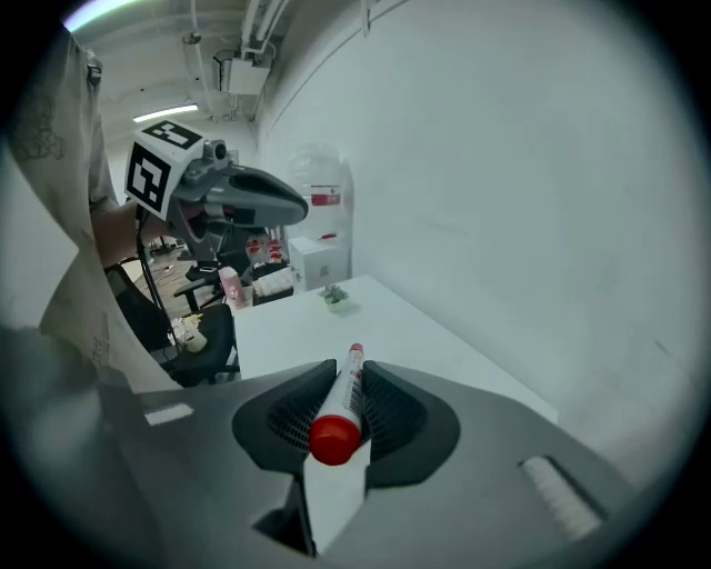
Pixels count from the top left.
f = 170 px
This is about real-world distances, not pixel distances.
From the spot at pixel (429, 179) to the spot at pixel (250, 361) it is 30 inches.
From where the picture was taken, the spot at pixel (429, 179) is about 19 inches away.
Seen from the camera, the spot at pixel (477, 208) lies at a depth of 15 inches.
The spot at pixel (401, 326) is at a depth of 21 inches.
